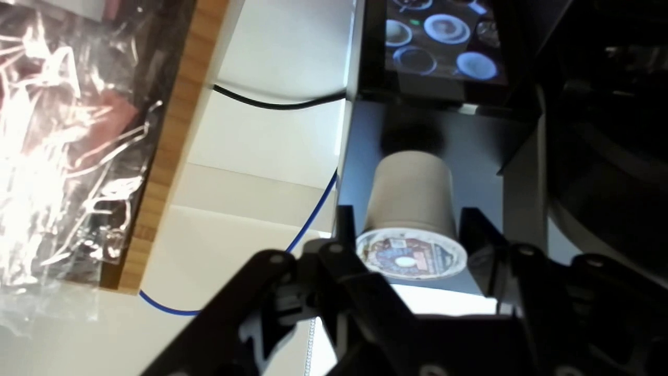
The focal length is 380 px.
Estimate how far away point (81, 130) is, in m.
0.128
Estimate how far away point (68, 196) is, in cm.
12.7
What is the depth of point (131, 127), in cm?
13.0
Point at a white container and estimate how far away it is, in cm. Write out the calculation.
Position in the image: (409, 248)
Endpoints: (392, 154), (416, 279)
Apparent size = √((416 - 392)² + (279 - 154)²) = 127 px
Physical size ≈ 5.7 cm
Distance from the camera = focal length · physical size / apparent size = 380 · 5.7 / 127 = 17.1 cm
